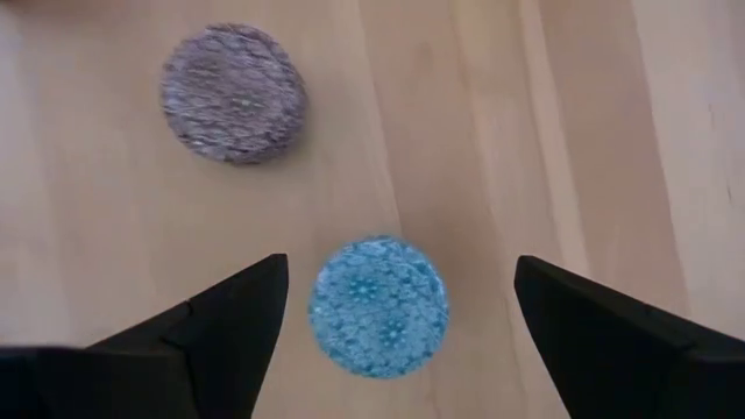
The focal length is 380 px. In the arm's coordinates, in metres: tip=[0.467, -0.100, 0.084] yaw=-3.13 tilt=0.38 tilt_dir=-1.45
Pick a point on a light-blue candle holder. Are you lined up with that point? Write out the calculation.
Light-blue candle holder: pixel (378, 305)
Where the gripper would land: (401, 252)
Error right in the image: about -0.009 m
Error up in the image: about -0.023 m
Image right, in the arm's axes = (cos(yaw), sin(yaw)) = (cos(-3.13), sin(-3.13)) = (-1.000, -0.012)
Image up, in the arm's axes = (-sin(yaw), cos(yaw)) = (0.012, -1.000)
Move = error right * image right + error up * image up = -0.009 * (-1.000, -0.012) + (-0.023) * (0.012, -1.000) = (0.009, 0.023) m
Target = tip + move = (0.467, -0.100) + (0.009, 0.023) = (0.476, -0.077) m
Length of the move = sqrt(0.009^2 + 0.023^2) = 0.025 m
Lined up (within 0.02 m)? 0.025 >= 0.02, so no
